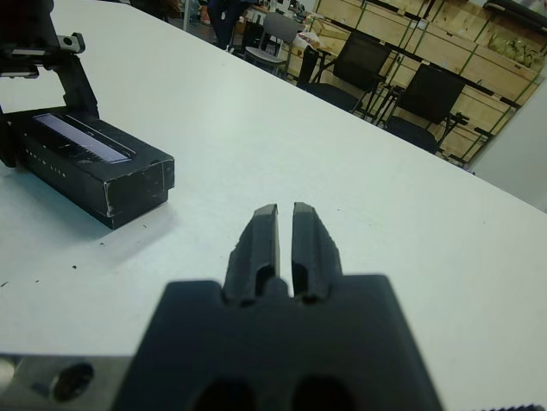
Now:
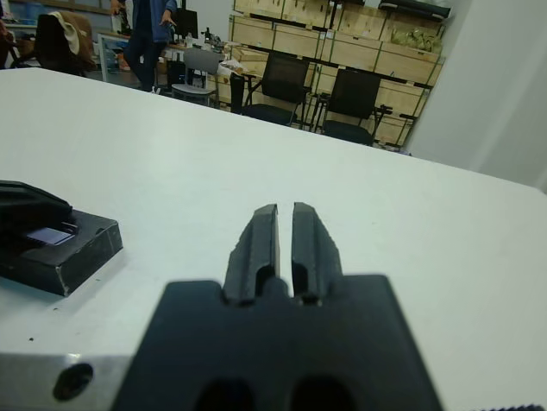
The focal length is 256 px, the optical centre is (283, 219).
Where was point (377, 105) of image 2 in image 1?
[453, 112]
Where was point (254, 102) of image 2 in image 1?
[321, 80]
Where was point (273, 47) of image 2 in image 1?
[357, 26]
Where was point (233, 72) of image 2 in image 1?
[309, 46]
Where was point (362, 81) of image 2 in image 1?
[444, 82]
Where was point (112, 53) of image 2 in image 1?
[197, 4]
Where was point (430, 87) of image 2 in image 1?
[518, 106]
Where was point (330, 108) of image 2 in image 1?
[400, 104]
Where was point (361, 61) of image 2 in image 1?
[449, 61]
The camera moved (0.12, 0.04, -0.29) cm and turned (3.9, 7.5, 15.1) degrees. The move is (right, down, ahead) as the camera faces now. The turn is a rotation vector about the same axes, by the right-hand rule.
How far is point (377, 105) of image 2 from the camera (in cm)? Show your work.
Match in image 1: (453, 112)
Lens distortion: small
Corrected for the turn = (453, 112) rotated by (-3.9, -7.5, -15.1) degrees = (377, 106)
Shift in y = 106 - 105 = 1 px, too small to triangulate
Depth: about 345.4 cm
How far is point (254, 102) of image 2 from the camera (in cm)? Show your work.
Match in image 1: (321, 80)
Lens distortion: small
Corrected for the turn = (321, 80) rotated by (-3.9, -7.5, -15.1) degrees = (253, 101)
Shift in x = 253 - 254 = -1 px, too small to triangulate
Depth: about 346.8 cm
